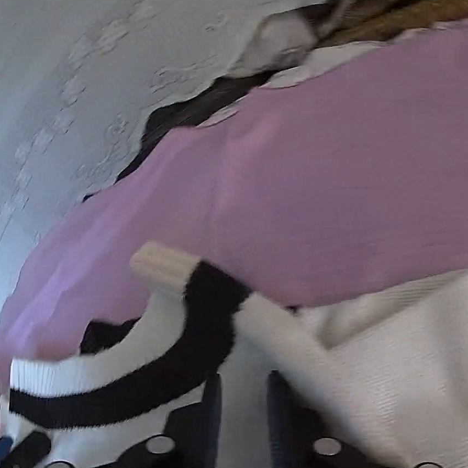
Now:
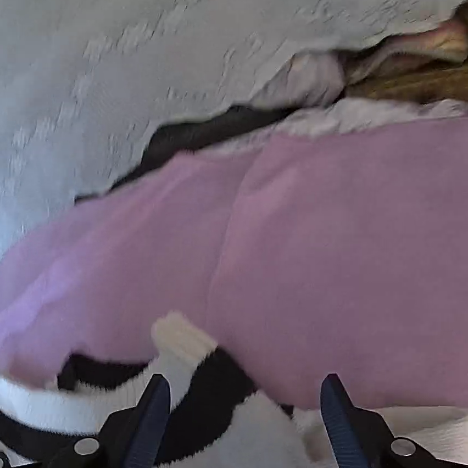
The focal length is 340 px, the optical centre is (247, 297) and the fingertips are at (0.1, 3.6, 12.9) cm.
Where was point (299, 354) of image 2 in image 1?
[301, 259]
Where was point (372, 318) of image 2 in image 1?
[366, 211]
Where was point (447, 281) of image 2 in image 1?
[431, 165]
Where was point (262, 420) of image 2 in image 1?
[266, 324]
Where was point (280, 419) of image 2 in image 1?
[285, 320]
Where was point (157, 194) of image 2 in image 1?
[157, 168]
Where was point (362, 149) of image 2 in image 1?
[332, 80]
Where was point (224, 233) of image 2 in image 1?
[217, 179]
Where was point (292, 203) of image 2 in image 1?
[276, 138]
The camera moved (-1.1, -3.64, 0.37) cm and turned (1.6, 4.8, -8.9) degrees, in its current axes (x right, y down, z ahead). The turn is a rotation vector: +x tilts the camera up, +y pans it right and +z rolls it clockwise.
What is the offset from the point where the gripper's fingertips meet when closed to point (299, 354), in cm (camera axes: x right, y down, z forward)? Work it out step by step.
Match in image 1: (301, 259)
Lens distortion: small
With the camera's turn undone = (301, 259) rotated by (-1.6, -4.8, 8.9) degrees = (277, 275)
Parallax in y = 275 - 354 = -79 px
Pixels from centre = 275 - 297 = -22 px
Depth = (focal length · move down - pixels from centre · move ahead) / parallax = (340 · (-3.64) - (-22) · 0.37) / (-79) = (-1237.6 - (-8.14)) / (-79) = -1229.46 / (-79) = 15.6 cm
Right of the camera = (x - centre x) · depth / focal length = (299 - 247) · 15.6 / 340 = 2.4 cm
Down from the camera = (y - centre y) · depth / focal length = (354 - 297) · 15.6 / 340 = 2.6 cm
From the fingertips = (right, down, depth) - fingertips = (2.4, 2.6, 15.6) - (0.1, 3.6, 12.9) = (2.3, -1.0, 2.7) cm
Between the fingers? no
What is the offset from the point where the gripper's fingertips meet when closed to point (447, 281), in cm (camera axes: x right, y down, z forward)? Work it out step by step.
Match in image 1: (431, 165)
Lens distortion: too large to triangulate
Depth by eye ≈ 13.2 cm
Right of the camera ≈ 8.9 cm
Down from the camera ≈ -0.7 cm
From the fingertips = (right, down, depth) - fingertips = (8.9, -0.7, 13.2) - (0.1, 3.6, 12.9) = (8.8, -4.3, 0.3) cm
Between the fingers? no
